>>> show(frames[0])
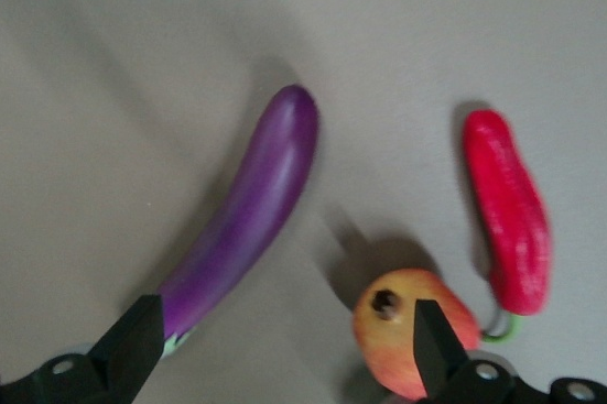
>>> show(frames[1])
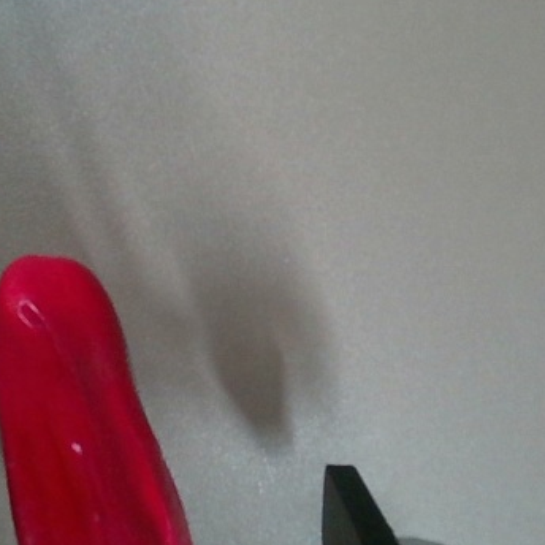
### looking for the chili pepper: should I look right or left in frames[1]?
left

